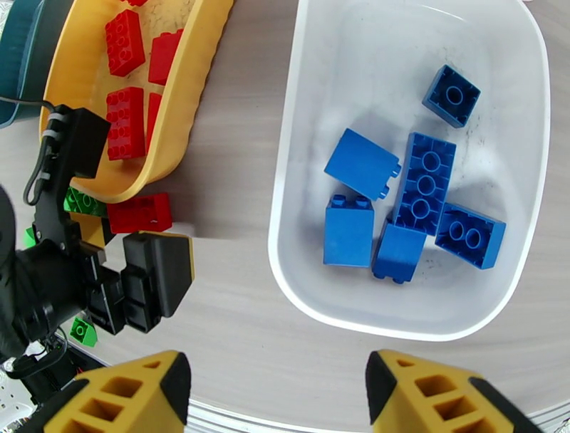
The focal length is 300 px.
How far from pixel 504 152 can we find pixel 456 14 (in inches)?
4.27

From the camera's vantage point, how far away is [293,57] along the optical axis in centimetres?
14.1

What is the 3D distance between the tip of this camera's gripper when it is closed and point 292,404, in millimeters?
240

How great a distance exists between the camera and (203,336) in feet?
0.920

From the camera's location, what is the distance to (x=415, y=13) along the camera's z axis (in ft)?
0.537

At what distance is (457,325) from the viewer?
15.7 cm

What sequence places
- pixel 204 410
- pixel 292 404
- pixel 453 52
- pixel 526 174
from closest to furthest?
pixel 526 174 → pixel 453 52 → pixel 292 404 → pixel 204 410

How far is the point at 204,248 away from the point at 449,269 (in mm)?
204

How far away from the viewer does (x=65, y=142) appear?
5.74 inches

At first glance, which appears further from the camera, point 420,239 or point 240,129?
point 240,129

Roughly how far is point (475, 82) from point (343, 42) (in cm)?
10.4

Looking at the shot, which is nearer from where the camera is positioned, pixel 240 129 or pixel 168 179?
pixel 240 129

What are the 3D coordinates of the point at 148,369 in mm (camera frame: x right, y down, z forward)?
(-39, 44, 73)

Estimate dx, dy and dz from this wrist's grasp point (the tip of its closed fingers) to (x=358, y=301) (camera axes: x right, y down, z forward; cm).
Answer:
(4.8, 0.5, 10.0)

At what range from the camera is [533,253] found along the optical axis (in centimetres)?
18.5

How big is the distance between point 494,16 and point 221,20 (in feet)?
0.661

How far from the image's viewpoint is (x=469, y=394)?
0.177 feet

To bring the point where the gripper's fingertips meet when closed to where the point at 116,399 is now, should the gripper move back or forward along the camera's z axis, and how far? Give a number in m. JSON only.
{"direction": "back", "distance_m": 0.034}

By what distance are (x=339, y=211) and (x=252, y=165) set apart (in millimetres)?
80

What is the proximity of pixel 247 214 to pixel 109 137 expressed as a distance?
145 mm

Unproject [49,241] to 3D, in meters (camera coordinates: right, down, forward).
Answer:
(-0.159, 0.014, 0.155)

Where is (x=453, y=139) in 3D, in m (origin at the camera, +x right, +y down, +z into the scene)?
(0.122, -0.058, 0.184)

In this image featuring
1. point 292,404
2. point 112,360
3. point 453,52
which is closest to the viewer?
point 453,52

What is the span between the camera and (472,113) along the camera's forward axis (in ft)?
0.574

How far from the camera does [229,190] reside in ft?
0.778

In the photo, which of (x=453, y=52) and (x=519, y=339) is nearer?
(x=453, y=52)

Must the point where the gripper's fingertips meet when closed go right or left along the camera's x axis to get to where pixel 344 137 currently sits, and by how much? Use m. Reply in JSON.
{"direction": "right", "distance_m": 0.035}
